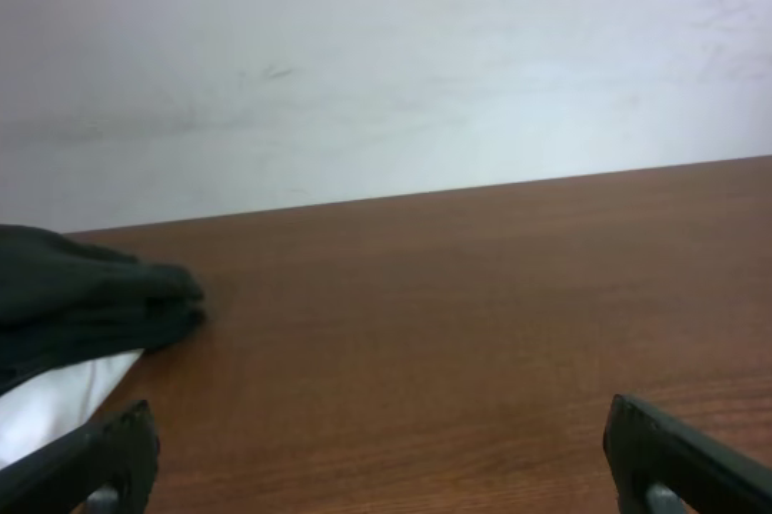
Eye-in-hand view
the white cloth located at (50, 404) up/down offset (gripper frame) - Down 13.5 centimeters
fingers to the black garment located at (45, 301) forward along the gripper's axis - 16.8 centimeters
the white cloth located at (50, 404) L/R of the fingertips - Left
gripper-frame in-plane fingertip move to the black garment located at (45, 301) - Left 20.6 centimeters, down 7.5 centimeters
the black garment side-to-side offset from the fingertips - Left 20.6 centimeters
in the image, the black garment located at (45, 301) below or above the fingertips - Above
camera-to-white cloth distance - 28.4 centimeters
